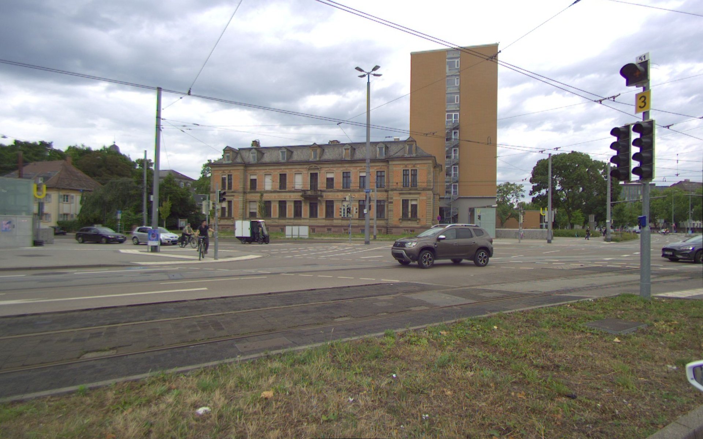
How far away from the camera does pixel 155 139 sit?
20.3 meters

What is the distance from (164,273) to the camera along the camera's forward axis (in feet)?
34.9

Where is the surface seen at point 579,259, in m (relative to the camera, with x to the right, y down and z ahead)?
(10.48, 1.67, 16.77)

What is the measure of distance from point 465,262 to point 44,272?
1437cm

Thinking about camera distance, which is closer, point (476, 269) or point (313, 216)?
point (476, 269)

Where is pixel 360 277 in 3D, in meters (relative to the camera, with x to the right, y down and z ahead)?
(0.17, 1.48, 9.99)

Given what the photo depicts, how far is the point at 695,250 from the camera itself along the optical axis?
1757 centimetres

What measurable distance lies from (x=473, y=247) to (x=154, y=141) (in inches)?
704

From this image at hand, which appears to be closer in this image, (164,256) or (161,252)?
(164,256)

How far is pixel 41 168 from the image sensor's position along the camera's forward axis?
65.0m

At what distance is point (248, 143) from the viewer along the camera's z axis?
61.2 metres

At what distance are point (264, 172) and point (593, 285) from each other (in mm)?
53315

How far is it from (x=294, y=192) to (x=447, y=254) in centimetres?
4426

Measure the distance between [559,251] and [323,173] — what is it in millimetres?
38544

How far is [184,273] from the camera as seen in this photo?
10807 millimetres

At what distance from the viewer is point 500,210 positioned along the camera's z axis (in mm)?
72917

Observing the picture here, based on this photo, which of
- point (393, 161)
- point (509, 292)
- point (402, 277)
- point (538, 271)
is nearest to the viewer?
point (509, 292)

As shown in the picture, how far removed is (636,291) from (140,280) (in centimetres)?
1133

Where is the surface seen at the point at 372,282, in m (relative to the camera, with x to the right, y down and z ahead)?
(0.47, 1.48, 9.16)

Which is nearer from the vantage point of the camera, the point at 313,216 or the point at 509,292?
the point at 509,292

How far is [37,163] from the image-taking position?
66.2 m

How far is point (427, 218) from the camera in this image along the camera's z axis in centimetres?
5033

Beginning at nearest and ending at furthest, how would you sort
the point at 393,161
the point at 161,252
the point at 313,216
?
the point at 161,252 < the point at 393,161 < the point at 313,216
